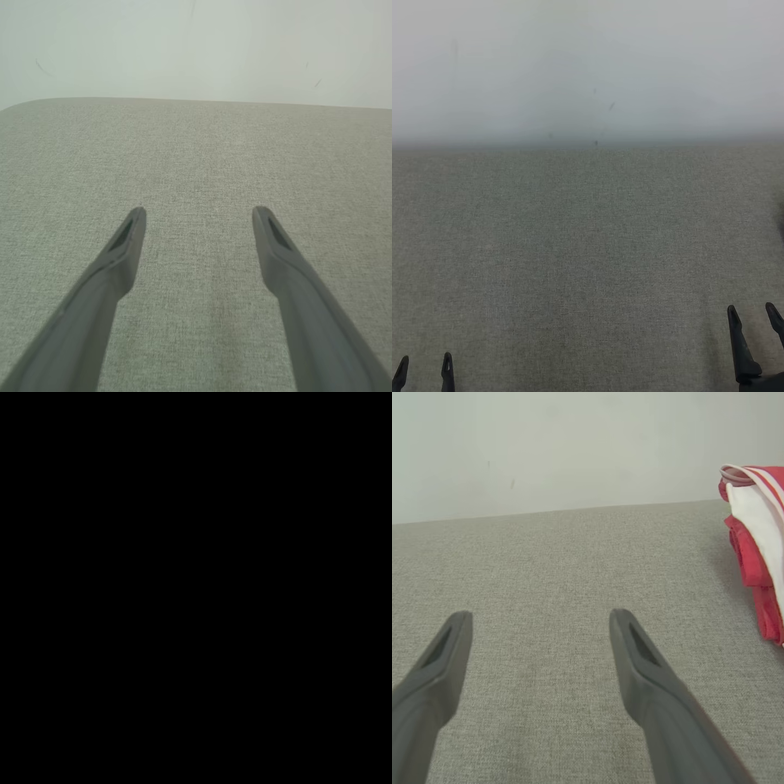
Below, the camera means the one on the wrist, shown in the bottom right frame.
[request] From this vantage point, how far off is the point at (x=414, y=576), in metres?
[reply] Maybe 0.302 m.
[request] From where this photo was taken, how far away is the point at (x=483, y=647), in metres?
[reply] The depth is 0.223 m.
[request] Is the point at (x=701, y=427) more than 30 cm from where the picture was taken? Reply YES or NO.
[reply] YES
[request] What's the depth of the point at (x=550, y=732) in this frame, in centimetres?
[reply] About 17.4 cm.
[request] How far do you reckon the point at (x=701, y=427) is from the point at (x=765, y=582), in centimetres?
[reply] Around 40.6 cm, point to point.
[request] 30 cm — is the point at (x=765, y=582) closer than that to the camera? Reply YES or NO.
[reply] YES
